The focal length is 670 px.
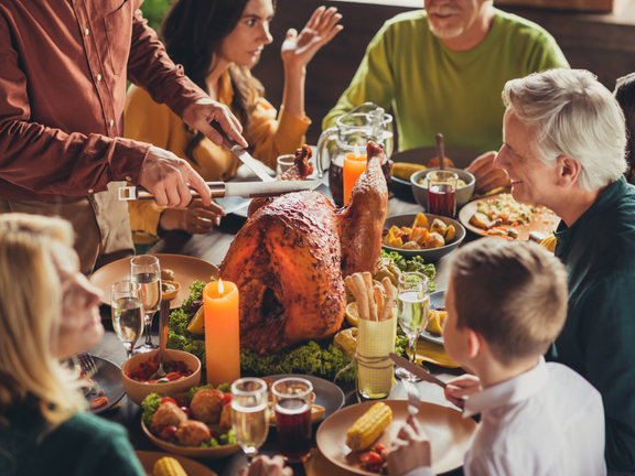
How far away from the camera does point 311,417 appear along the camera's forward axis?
1.46 metres

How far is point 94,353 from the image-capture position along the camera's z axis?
182 centimetres

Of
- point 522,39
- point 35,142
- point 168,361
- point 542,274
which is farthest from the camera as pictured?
point 522,39

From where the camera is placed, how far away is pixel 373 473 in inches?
53.7

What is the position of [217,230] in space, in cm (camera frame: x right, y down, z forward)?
(-38, -3, 256)

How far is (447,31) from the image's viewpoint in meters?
3.49

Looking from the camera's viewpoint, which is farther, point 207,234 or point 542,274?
point 207,234

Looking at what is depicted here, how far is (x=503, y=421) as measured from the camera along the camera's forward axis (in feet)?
4.08

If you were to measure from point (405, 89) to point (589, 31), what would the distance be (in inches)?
53.2

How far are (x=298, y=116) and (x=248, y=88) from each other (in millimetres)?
343

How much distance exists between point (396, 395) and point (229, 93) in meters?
2.28

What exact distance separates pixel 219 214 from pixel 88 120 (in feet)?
1.90

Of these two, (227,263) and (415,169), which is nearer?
(227,263)

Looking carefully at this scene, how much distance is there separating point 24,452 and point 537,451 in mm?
890

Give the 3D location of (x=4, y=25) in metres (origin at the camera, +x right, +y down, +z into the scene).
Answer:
(-0.89, -0.60, 1.93)

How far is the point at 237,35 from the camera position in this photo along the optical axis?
10.6 feet

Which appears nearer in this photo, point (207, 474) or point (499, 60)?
point (207, 474)

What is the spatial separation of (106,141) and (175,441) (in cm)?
96

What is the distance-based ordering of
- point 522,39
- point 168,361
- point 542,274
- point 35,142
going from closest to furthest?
point 542,274 → point 168,361 → point 35,142 → point 522,39

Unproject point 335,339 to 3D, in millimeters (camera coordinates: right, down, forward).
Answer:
(49, 273, 1793)

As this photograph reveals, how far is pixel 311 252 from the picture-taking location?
179 cm

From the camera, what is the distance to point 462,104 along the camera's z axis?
12.6 ft

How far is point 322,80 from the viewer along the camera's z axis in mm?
5243
